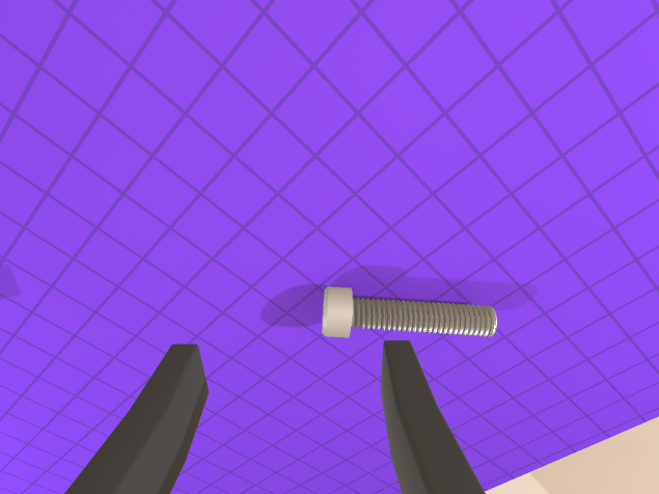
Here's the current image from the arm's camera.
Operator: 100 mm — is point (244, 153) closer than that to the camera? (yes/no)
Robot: No.
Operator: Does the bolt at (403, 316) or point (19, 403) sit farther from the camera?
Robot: Point (19, 403).
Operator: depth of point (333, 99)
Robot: 191 mm.
